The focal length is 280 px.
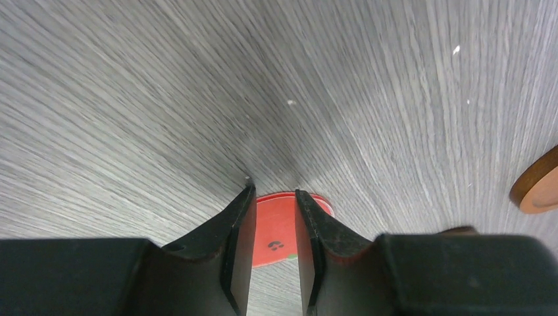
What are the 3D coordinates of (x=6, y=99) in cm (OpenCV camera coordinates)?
(-8.5, -1.8, 8.7)

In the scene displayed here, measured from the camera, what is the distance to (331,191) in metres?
0.168

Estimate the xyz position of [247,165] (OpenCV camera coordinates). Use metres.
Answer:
(-0.015, 0.003, 0.134)

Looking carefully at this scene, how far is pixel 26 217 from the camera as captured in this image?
12.3 cm

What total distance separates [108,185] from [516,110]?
0.706 feet

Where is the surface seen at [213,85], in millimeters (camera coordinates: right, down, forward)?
(-23, -26, 102)

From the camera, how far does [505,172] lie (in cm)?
20.8

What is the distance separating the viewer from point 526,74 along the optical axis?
13.9 cm

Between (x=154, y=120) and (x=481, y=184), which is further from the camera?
(x=481, y=184)

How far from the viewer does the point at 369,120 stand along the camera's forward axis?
0.134 m

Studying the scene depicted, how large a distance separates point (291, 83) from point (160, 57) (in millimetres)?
47

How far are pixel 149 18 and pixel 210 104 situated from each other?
0.034 m

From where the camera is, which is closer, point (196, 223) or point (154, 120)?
point (154, 120)

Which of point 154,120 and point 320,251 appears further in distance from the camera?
point 154,120

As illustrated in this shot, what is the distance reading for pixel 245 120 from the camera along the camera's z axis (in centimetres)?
11.6

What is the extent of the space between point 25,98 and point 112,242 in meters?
0.086

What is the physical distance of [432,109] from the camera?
14.0cm

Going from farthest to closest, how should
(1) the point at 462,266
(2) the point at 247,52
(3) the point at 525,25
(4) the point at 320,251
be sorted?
(3) the point at 525,25 > (2) the point at 247,52 > (4) the point at 320,251 > (1) the point at 462,266

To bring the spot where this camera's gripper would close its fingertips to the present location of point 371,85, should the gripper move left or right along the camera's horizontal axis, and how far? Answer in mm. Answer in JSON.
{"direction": "right", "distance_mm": 42}

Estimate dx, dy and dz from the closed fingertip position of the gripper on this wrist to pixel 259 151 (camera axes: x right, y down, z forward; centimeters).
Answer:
(-0.6, -2.1, -1.9)

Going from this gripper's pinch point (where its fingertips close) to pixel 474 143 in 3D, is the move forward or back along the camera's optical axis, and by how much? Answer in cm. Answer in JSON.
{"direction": "forward", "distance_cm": 2.2}

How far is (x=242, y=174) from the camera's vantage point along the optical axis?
138mm

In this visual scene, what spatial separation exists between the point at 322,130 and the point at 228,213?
0.188ft

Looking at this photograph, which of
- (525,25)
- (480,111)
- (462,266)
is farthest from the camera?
(480,111)

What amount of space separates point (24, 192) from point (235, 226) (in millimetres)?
92

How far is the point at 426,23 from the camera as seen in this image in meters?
0.106

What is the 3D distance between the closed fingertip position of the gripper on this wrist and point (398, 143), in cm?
7.3
